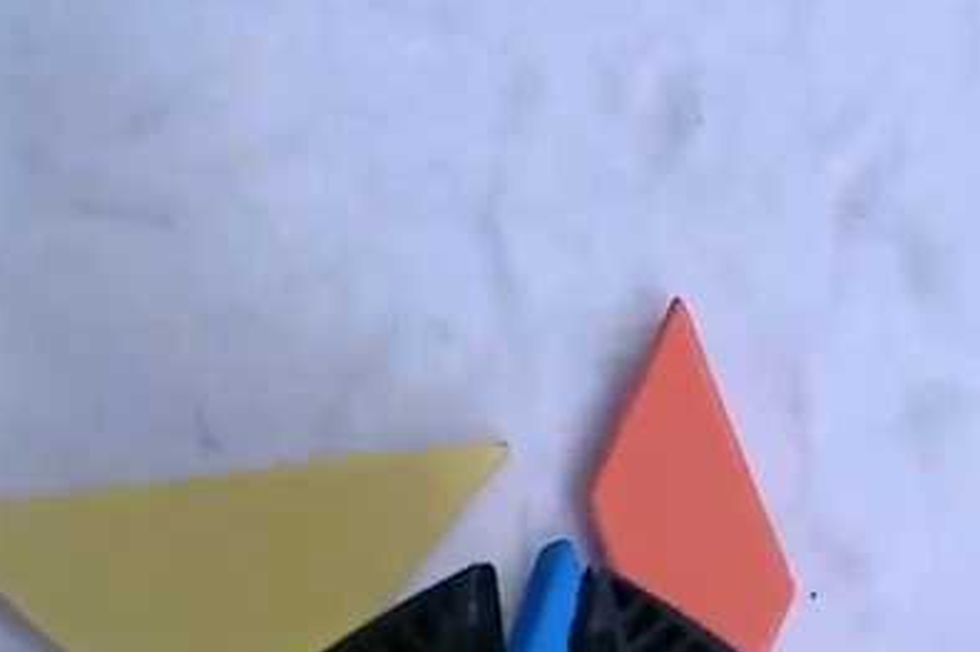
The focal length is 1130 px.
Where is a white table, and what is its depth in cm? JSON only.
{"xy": [946, 135], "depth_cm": 18.3}
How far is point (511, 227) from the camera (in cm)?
18.8
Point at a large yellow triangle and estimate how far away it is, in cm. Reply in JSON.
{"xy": [227, 568], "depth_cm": 18.4}
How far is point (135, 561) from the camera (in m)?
0.18
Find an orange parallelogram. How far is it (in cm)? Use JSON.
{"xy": [695, 489], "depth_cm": 17.8}
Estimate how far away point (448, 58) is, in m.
0.19
